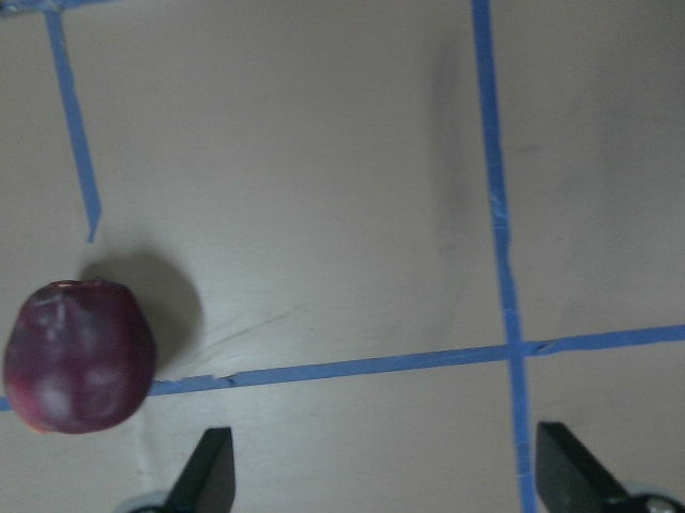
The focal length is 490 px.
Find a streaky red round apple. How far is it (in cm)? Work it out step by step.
Location: (81, 353)
Opposite edges: (79, 281), (79, 432)
Span in pixels = 432 - 281 = 151 px
Physical span ≈ 8.4 cm
Distance = focal length · physical span / span in pixels = 490 · 8.4 / 151 = 27.3 cm
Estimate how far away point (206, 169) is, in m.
0.294
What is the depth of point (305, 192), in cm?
29.3
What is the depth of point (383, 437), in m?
0.318
